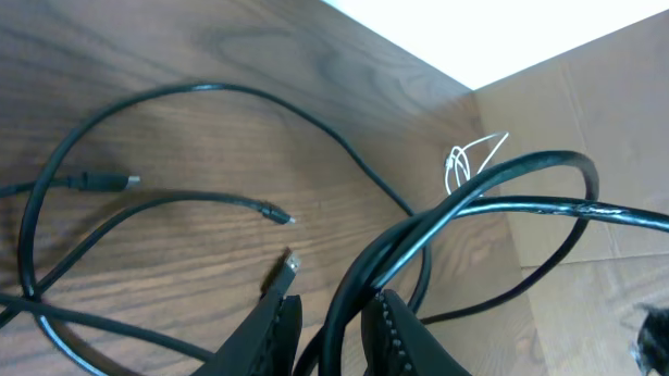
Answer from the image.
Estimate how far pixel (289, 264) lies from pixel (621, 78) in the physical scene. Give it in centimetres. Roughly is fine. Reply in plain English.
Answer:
I'd say 72 cm.
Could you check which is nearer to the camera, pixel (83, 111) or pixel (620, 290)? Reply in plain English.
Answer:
It's pixel (83, 111).
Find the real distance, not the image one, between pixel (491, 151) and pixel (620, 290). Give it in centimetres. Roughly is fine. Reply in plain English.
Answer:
Estimated: 35 cm.
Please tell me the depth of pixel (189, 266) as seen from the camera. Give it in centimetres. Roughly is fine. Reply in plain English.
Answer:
Roughly 21 cm from the viewpoint.
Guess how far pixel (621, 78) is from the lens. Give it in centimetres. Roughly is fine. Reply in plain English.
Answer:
The camera is 64 cm from pixel (621, 78).
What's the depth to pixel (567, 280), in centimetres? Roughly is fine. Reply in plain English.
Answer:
Somewhere near 70 cm.
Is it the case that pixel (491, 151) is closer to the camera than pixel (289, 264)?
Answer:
nope
